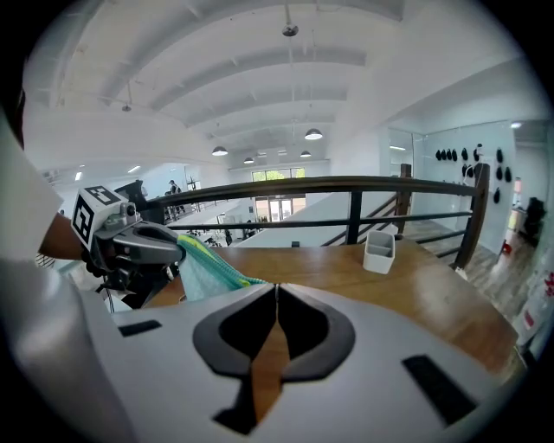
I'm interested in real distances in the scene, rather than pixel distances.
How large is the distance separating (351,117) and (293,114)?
2006 millimetres

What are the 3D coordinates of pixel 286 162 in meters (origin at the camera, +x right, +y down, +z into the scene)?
(0.522, -2.849, 6.387)

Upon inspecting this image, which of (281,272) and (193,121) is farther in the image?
(193,121)

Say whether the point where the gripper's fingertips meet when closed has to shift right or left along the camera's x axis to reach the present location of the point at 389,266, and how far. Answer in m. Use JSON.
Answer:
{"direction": "right", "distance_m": 0.345}

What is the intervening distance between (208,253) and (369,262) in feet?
1.407

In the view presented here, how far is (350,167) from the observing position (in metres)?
4.036

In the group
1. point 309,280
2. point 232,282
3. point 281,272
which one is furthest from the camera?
point 281,272

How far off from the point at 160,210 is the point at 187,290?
28.76 inches

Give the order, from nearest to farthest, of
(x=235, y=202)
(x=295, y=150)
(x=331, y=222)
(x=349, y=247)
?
(x=349, y=247) → (x=331, y=222) → (x=295, y=150) → (x=235, y=202)

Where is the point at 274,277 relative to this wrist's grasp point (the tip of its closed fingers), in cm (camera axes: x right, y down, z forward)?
(0.4, 13.4, 27.7)

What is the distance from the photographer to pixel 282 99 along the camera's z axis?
3147 millimetres

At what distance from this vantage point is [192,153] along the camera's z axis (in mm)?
4640

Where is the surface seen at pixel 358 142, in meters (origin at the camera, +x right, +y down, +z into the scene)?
(2.485, -2.258, 3.197)

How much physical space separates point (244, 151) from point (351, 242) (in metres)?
7.032

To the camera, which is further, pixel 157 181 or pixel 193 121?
pixel 157 181

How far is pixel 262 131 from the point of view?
4.994 meters

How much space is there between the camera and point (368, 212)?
2026mm

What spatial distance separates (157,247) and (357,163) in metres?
4.703

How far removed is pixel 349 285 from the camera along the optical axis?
31.0 cm

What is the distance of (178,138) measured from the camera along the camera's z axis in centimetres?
372.3

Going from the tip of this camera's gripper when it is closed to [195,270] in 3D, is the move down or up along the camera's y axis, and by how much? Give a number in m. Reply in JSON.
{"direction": "down", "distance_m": 0.021}

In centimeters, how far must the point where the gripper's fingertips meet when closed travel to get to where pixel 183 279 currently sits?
14.3

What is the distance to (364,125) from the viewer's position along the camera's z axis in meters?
2.632

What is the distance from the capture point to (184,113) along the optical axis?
3.066 meters

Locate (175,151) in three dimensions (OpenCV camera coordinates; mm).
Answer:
(-3753, -2452, 3832)

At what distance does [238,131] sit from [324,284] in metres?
6.118

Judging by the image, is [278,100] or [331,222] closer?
[331,222]
